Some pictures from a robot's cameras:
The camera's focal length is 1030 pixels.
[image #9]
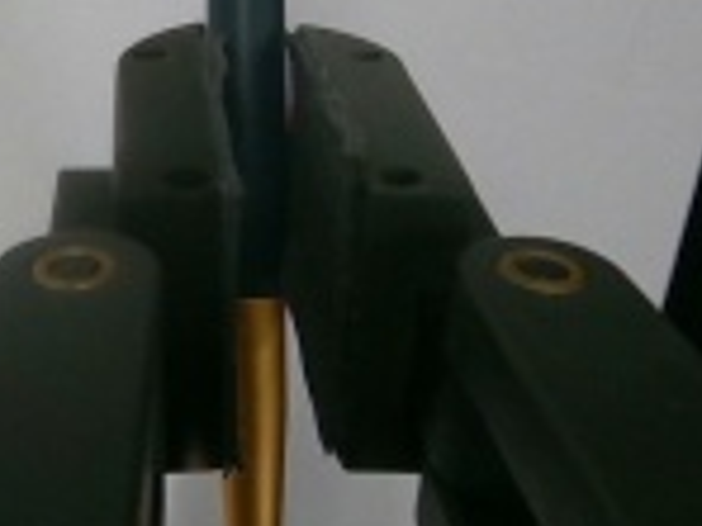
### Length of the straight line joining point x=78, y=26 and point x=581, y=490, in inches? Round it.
5 in.

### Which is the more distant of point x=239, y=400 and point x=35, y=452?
Point x=239, y=400.

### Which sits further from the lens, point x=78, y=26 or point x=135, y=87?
Point x=78, y=26.

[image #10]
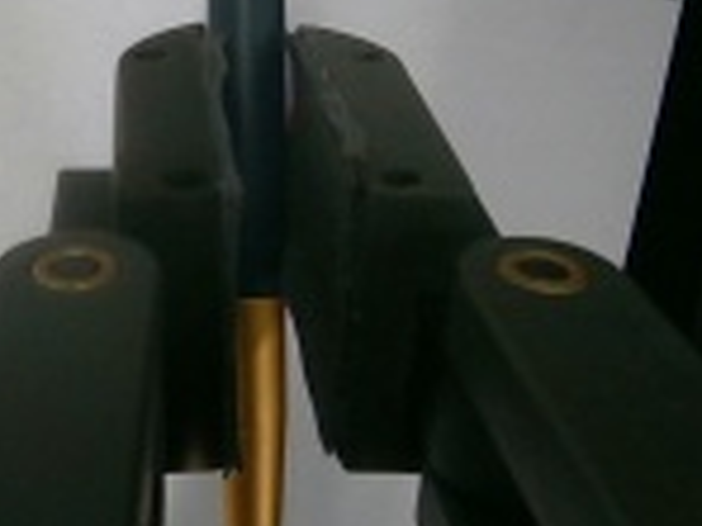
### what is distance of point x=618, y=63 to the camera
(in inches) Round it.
7 in.

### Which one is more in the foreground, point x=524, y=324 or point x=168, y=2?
Point x=524, y=324.

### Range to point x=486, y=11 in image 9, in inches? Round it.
7 in.

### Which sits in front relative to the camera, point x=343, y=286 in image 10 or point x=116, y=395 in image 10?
Point x=116, y=395 in image 10.

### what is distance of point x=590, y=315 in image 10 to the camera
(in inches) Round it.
3 in.

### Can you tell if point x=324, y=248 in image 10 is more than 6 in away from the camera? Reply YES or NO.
NO.

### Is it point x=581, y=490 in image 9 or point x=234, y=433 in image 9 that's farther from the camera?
Point x=234, y=433 in image 9.

